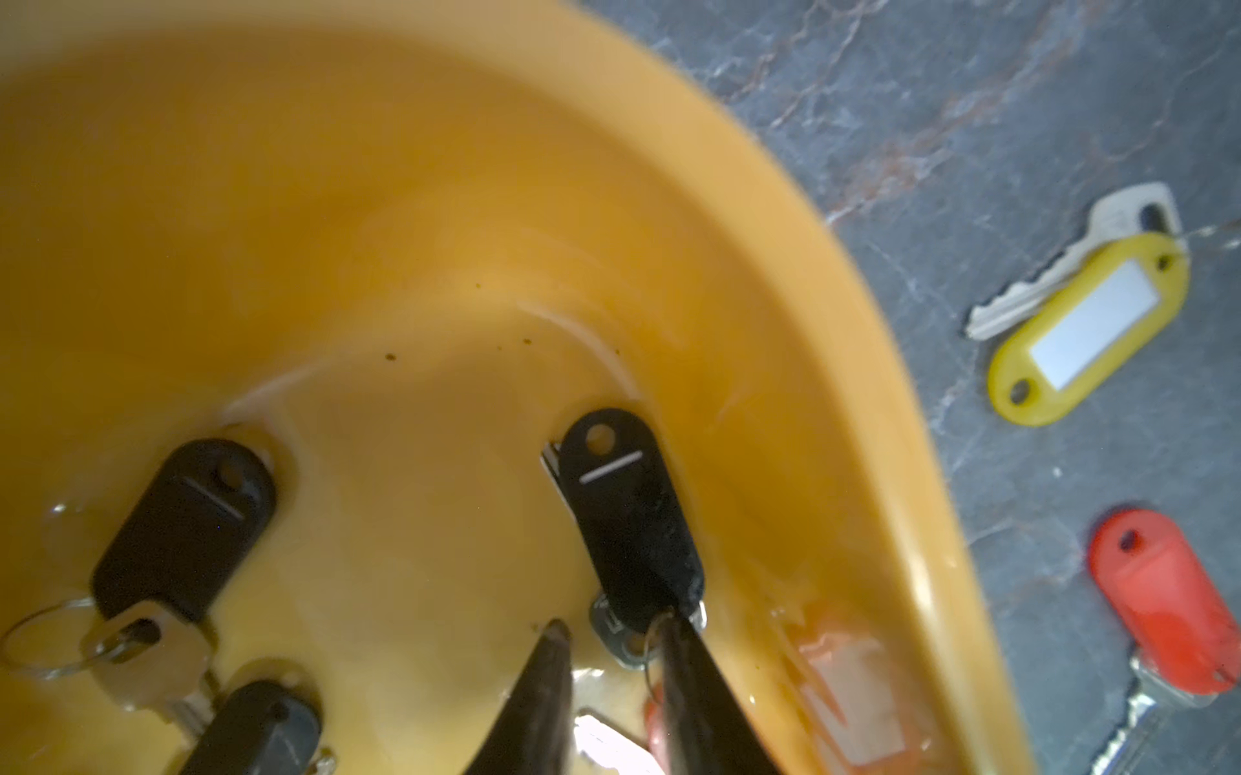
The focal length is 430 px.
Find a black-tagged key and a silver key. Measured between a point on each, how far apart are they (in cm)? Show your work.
Black-tagged key: at (196, 523), depth ≈ 9.0 cm
Silver key: at (157, 673), depth ≈ 9.4 cm
Offset across the image ≈ 3.4 cm
Depth offset = 9.4 - 9.0 = 0.4 cm
Distance = √(offset across the image² + depth offset²) = √(3.4² + 0.4²) = 3.4 cm
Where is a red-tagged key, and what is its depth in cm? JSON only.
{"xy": [1126, 563], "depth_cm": 10.6}
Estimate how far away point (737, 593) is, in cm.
9.4
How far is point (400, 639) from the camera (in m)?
0.099
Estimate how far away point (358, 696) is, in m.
0.099
